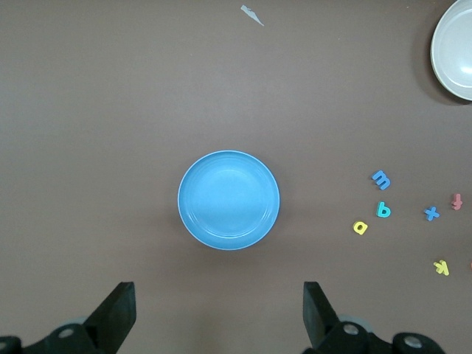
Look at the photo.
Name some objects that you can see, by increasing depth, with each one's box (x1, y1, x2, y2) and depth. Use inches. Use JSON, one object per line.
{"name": "white plate", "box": [431, 0, 472, 100], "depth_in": 21.0}
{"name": "blue letter m", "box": [372, 170, 390, 190], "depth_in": 22.6}
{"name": "blue plate", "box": [178, 150, 280, 250], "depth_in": 22.6}
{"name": "blue plus sign", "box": [424, 206, 440, 221], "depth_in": 22.8}
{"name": "cyan letter b", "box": [377, 201, 391, 218], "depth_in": 22.9}
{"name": "yellow letter", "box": [353, 221, 368, 235], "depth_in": 23.2}
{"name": "yellow letter", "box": [434, 260, 449, 276], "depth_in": 23.5}

